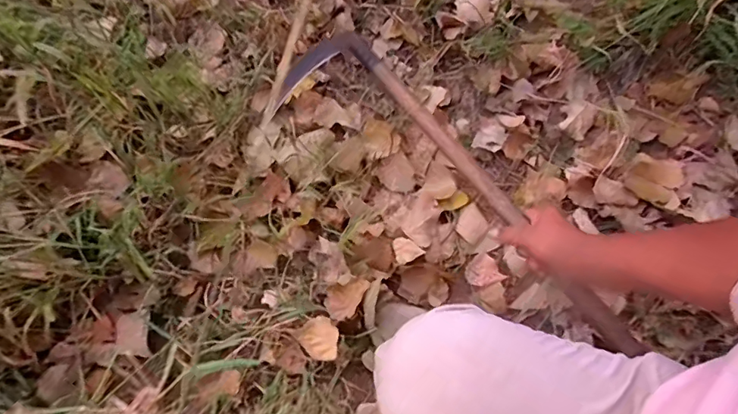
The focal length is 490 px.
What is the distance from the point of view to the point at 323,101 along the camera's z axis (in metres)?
0.966

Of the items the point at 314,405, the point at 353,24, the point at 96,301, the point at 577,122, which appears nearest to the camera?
the point at 314,405

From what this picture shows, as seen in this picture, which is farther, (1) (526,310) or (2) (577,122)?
(2) (577,122)

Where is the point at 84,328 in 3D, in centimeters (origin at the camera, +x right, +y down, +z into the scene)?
(-47.3, 20.2, 81.9)

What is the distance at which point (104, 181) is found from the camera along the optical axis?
90.7 centimetres

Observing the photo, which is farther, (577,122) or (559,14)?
(559,14)

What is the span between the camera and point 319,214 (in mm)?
851

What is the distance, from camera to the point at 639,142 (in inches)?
36.69

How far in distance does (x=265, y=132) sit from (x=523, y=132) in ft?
1.598

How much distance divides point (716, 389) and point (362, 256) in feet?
1.985

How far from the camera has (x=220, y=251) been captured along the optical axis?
858 mm

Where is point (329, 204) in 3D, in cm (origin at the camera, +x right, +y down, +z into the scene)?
(-6.9, -0.4, 87.8)

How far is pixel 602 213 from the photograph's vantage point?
0.835 m

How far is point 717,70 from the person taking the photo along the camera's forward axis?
0.864 metres

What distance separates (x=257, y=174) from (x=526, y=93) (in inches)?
20.68

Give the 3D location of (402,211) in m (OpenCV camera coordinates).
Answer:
(0.059, 0.008, 0.860)

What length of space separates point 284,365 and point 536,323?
410 millimetres

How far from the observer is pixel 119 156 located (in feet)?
2.729

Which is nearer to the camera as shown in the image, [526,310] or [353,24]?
[526,310]

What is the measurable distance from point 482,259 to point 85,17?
2.950 ft

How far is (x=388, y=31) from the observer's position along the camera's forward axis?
3.411 feet

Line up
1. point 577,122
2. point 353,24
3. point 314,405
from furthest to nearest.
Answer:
1. point 353,24
2. point 577,122
3. point 314,405

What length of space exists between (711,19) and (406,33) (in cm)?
53.7
